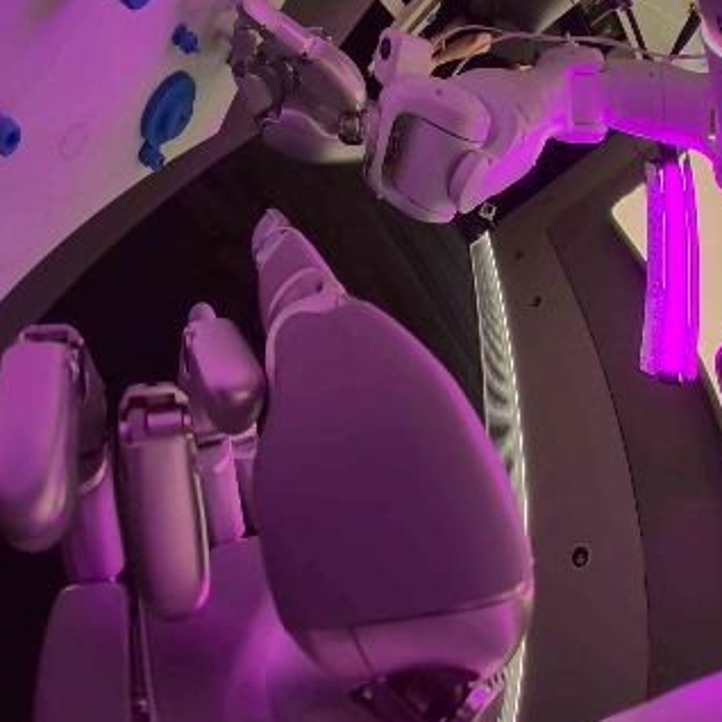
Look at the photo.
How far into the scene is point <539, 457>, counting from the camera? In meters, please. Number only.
1.4
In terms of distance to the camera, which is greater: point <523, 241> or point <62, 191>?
point <523, 241>
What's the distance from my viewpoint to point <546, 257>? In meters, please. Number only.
2.1
